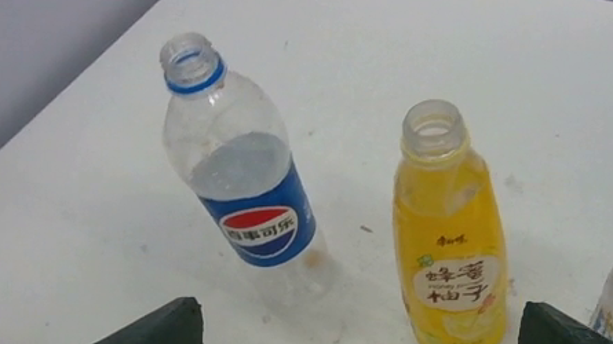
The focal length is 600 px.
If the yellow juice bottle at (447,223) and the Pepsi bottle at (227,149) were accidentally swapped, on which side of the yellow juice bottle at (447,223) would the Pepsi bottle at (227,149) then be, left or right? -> right
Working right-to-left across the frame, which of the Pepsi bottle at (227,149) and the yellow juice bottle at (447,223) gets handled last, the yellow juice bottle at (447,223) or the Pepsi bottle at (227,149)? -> the Pepsi bottle
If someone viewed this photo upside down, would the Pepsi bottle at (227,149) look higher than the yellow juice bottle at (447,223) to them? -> no
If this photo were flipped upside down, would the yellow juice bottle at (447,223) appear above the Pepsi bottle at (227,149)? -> yes
